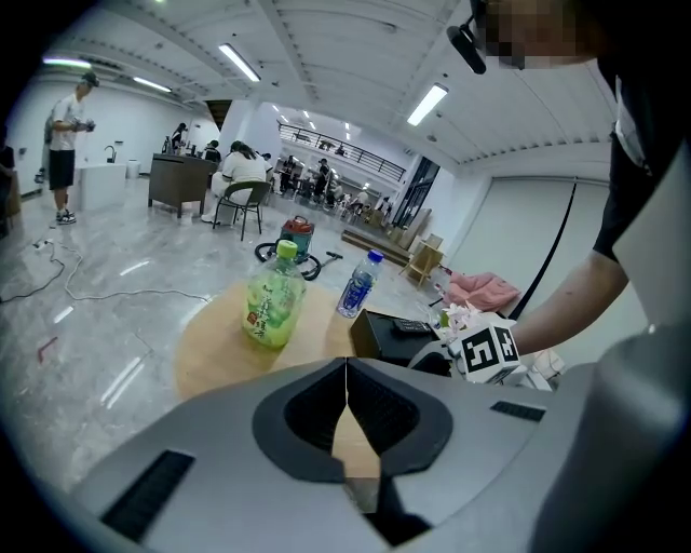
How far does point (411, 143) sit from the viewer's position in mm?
2883

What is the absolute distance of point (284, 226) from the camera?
1.480m

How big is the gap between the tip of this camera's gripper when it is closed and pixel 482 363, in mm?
202

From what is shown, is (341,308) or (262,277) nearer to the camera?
(262,277)

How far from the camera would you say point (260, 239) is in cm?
185.4

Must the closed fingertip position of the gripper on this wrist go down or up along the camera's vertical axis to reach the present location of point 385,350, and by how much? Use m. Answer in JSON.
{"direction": "down", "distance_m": 0.098}

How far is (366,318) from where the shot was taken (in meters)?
0.387

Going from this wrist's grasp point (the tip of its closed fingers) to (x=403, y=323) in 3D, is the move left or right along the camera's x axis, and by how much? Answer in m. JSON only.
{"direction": "right", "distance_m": 0.148}

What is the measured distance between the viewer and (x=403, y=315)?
1605 mm

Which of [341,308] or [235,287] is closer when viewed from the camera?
[235,287]

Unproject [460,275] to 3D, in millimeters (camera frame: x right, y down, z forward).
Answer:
(1567, -30, 1909)

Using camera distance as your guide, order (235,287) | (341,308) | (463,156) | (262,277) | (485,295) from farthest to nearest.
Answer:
(463,156) > (485,295) > (341,308) > (235,287) > (262,277)

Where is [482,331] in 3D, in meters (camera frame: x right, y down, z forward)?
(0.198, 0.075, 0.185)

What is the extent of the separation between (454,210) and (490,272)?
184.1 cm

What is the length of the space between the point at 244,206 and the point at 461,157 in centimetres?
428.9

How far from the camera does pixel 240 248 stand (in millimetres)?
1465

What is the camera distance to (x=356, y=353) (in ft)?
1.209

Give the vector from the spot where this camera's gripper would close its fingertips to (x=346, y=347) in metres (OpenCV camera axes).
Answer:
(-0.001, 0.117, 0.274)

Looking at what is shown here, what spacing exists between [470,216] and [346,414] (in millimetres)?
3669

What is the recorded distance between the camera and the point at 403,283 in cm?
253.3

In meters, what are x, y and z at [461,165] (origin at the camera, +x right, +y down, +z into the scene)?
(2.783, -2.646, 2.887)

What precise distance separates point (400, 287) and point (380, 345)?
2102 mm

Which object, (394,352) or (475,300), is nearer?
(394,352)

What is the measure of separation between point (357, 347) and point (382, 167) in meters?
6.072

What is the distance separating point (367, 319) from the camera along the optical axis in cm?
38.0

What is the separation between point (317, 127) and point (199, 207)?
4.639 m

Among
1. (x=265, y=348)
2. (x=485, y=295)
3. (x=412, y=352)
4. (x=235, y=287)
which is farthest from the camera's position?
(x=485, y=295)
